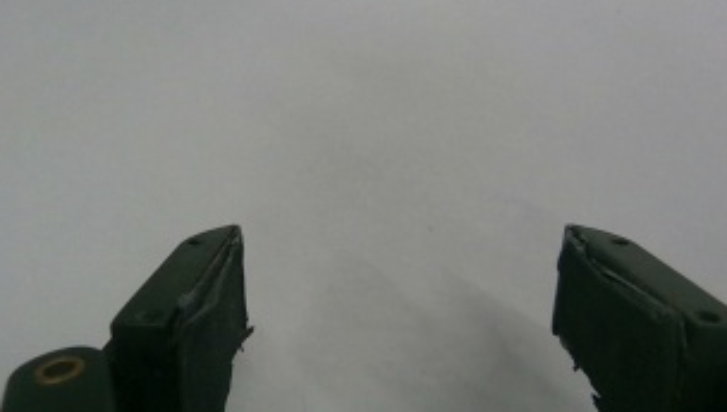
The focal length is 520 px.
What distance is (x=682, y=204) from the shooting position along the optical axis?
0.144 metres

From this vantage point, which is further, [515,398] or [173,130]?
[173,130]

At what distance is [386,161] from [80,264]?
87 millimetres

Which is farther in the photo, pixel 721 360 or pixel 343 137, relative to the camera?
pixel 343 137

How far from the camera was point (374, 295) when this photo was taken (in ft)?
0.431

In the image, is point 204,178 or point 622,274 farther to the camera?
point 204,178

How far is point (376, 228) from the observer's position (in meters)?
0.140

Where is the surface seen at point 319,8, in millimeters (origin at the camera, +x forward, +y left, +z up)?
(180, 15, 67)

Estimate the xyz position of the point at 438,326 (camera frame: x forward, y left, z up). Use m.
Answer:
(0.128, -0.019, -0.030)

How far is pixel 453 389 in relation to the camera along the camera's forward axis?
0.397ft

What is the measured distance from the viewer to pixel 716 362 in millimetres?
66

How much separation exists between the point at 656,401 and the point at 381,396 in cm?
6.4

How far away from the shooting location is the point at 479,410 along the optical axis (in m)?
0.119

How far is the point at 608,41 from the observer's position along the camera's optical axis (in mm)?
173

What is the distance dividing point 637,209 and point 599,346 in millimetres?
74

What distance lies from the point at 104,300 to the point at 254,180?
1.97 inches

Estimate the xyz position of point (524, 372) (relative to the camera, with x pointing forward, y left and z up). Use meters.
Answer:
(0.123, -0.039, -0.040)

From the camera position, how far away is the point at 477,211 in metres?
0.143

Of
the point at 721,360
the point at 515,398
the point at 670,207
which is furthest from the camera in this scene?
the point at 670,207

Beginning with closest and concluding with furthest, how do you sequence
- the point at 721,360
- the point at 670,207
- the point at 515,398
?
1. the point at 721,360
2. the point at 515,398
3. the point at 670,207

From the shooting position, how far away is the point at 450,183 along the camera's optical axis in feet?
0.482

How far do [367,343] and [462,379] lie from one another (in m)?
0.024
